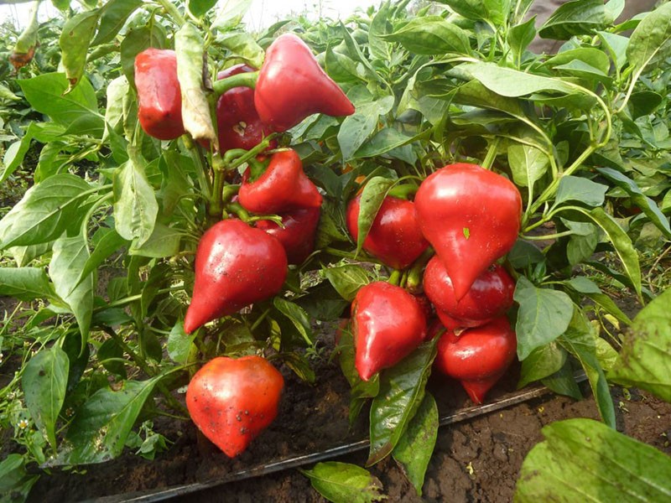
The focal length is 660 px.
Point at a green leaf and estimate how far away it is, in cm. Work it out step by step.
Pixel: (399, 401)
Edges: (369, 464), (436, 339)
Size in pixels = √((436 − 369)² + (464 − 339)²) = 142 px
True size ≈ 14.8 cm
Depth = focal length × true size ÷ size in pixels = 660 × 14.8 ÷ 142 = 68.8 cm
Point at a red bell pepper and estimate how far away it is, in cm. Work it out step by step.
Pixel: (295, 86)
Edges: (266, 57), (339, 116)
Size in pixels = √((339 − 266)² + (116 − 57)²) = 94 px
True size ≈ 7.8 cm
Depth = focal length × true size ÷ size in pixels = 660 × 7.8 ÷ 94 = 54.8 cm
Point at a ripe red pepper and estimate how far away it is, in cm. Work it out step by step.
Pixel: (468, 219)
Edges: (465, 163), (466, 292)
Size in pixels = √((466 − 465)² + (292 − 163)²) = 129 px
True size ≈ 11.3 cm
Depth = focal length × true size ÷ size in pixels = 660 × 11.3 ÷ 129 = 57.8 cm
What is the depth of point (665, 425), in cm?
72.6
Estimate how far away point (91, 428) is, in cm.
62.3
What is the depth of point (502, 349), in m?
0.671
